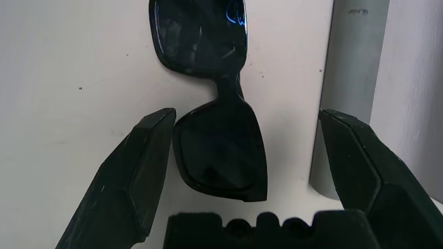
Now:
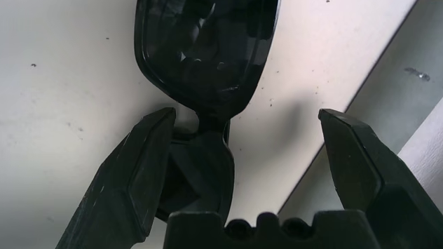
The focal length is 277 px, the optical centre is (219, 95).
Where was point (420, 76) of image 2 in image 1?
[361, 12]
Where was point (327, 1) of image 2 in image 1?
out of view
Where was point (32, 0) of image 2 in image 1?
[74, 37]
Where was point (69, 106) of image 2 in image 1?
[109, 112]
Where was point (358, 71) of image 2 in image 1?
[319, 30]
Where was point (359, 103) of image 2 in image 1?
[330, 53]
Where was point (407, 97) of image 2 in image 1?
[359, 31]
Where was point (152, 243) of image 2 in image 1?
hidden
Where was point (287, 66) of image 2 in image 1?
[262, 41]
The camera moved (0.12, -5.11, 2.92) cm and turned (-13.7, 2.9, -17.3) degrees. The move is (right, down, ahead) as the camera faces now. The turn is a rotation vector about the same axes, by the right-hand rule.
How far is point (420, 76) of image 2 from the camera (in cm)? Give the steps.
In image 1: (361, 12)
Lens distortion: small
Without the rotation = (361, 12) rotated by (13.7, -2.9, 17.3) degrees = (384, -13)
Disparity in y = -13 - 76 = -89 px
Pixels from centre = -13 - 95 = -108 px
Depth = (focal length * move down - pixels from centre * move ahead) / disparity = (277 * (-5.11) - (-108) * 2.92) / (-89) = (-1415.47 - (-315.36)) / (-89) = -1100.11 / (-89) = 12.4 cm
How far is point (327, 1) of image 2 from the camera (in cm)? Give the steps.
In image 1: out of view, so can't triangulate
Estimated depth ~ 12.1 cm
